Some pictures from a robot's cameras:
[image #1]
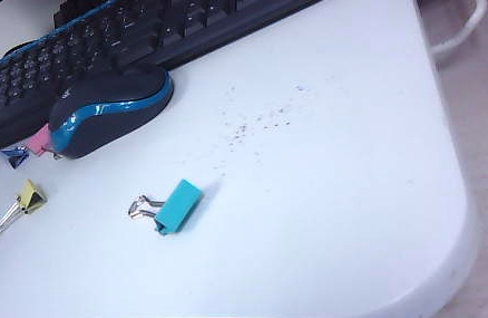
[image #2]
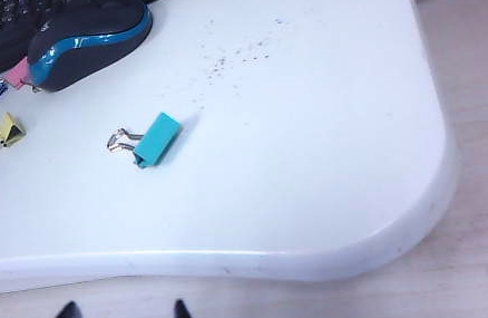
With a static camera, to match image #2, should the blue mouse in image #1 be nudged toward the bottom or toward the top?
toward the top
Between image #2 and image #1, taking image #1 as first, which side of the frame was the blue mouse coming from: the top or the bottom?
the bottom
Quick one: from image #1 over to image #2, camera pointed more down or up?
down
